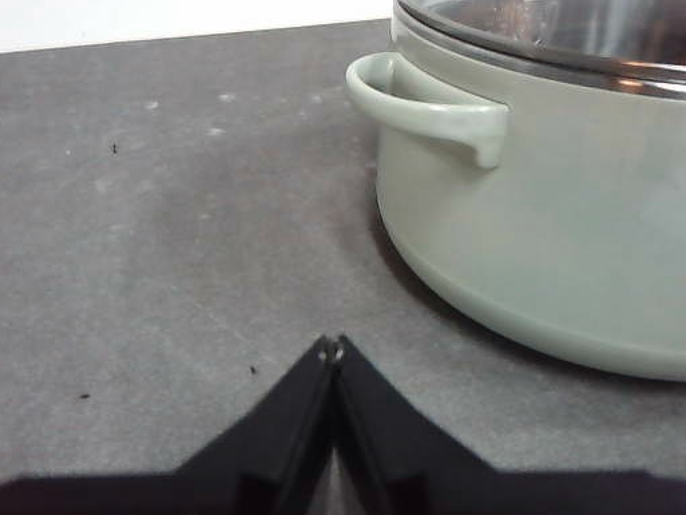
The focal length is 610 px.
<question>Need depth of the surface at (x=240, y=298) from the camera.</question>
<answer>approximately 12.4 in</answer>
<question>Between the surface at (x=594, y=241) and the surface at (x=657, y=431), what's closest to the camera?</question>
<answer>the surface at (x=594, y=241)</answer>
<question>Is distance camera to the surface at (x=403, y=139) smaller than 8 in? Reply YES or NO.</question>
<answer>NO</answer>
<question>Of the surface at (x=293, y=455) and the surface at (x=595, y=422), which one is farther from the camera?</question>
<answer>the surface at (x=595, y=422)</answer>
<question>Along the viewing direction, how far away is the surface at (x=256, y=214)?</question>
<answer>approximately 15.0 in</answer>
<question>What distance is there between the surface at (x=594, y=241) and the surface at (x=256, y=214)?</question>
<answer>approximately 8.6 in</answer>
